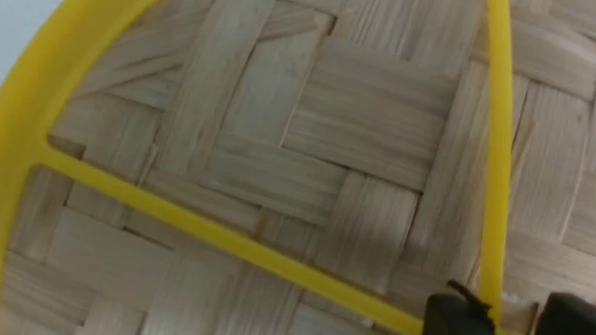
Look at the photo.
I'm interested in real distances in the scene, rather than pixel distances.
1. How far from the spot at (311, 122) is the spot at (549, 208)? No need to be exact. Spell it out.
five centimetres
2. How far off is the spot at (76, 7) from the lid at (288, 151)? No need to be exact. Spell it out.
six centimetres
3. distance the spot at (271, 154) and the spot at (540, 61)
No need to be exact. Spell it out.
six centimetres
